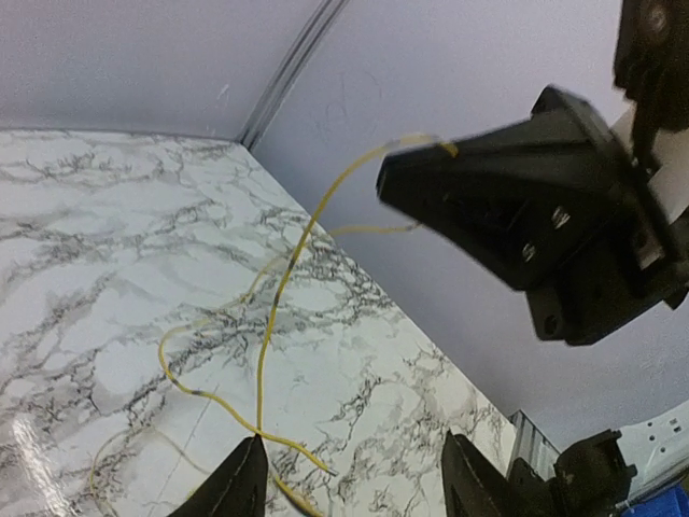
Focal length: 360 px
<question>Give the 3D distance separating the point at (178, 198) and the point at (649, 365).</question>
<answer>72.2 cm</answer>
<question>How much further from the camera does the point at (251, 78) appear to be than the point at (67, 375)?</question>
<answer>40.2 cm</answer>
<question>Which lies at the greater depth: the point at (279, 471) or the point at (649, 365)?</question>
<answer>the point at (649, 365)</answer>
<question>Farther one, the point at (178, 198) or the point at (397, 173)?</question>
<answer>the point at (178, 198)</answer>
<question>Is the separation between the point at (206, 452) and the camera under 30 cm? Write 1 for yes and 0 for no.</question>
<answer>1</answer>
